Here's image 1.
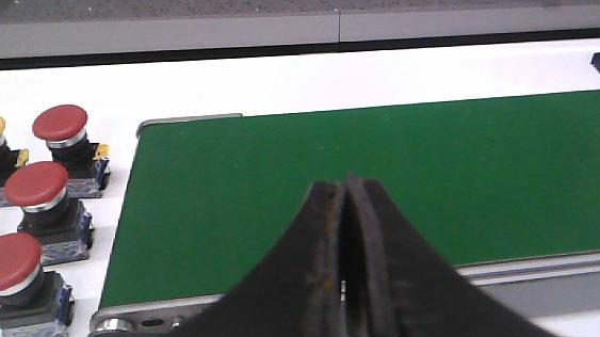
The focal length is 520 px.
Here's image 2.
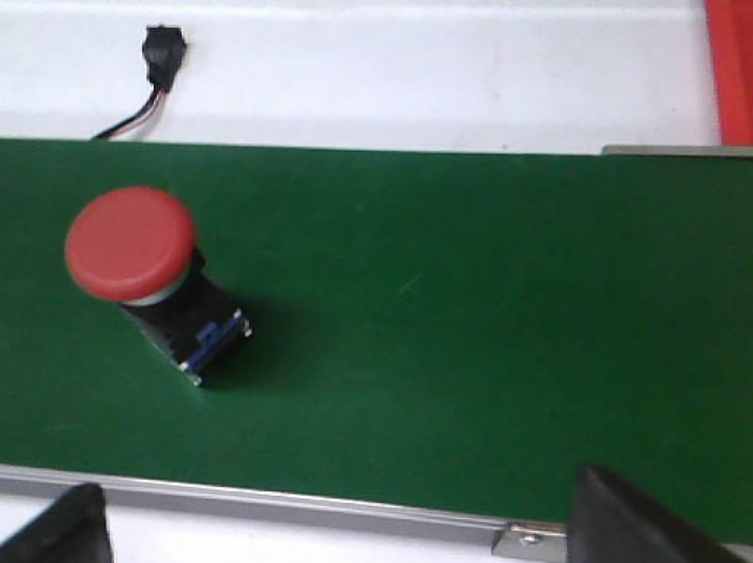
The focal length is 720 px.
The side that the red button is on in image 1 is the left.
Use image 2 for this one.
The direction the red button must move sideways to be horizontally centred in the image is right.
